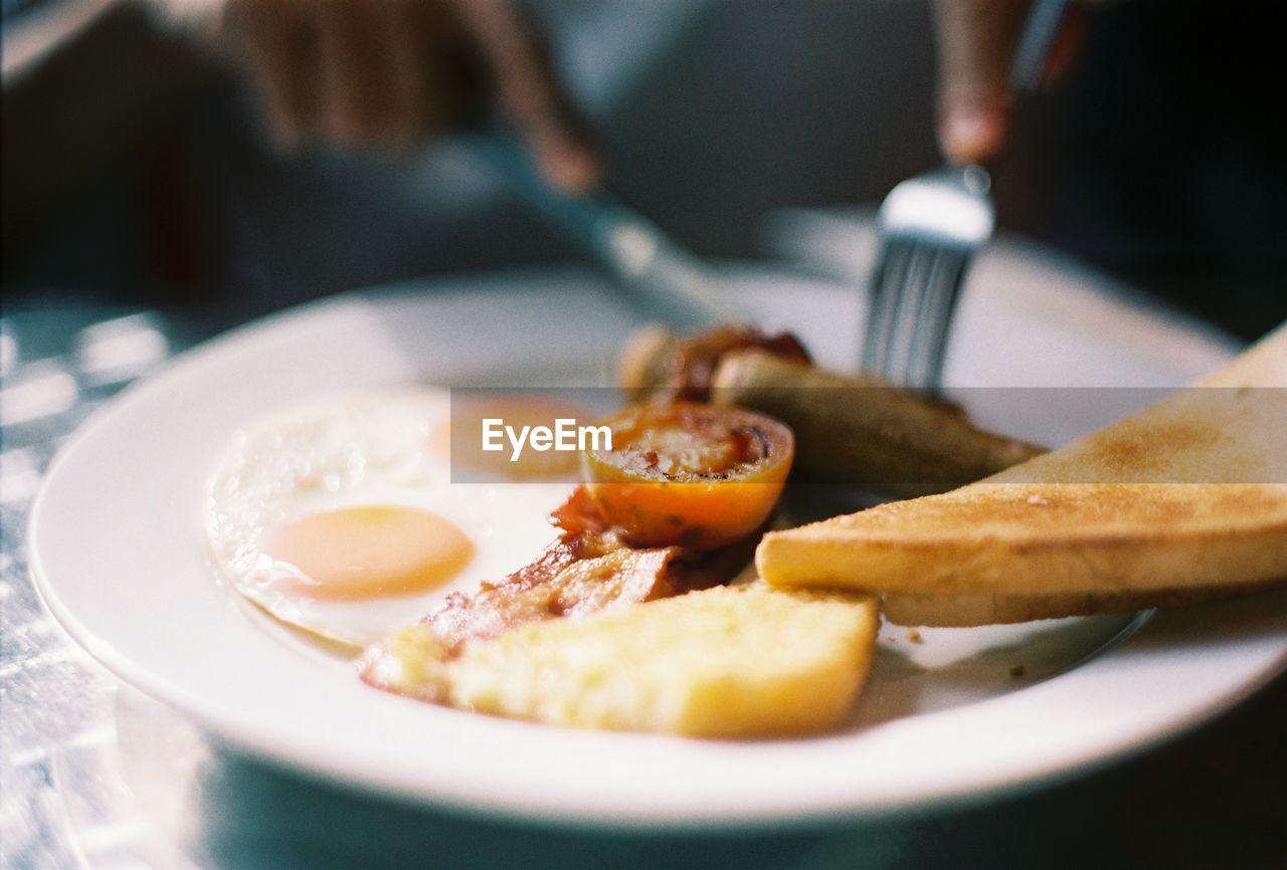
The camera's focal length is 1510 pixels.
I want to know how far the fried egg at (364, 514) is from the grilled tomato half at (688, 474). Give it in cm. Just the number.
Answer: 7
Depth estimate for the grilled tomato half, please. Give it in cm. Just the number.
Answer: 29
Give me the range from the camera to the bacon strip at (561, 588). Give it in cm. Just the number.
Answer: 27
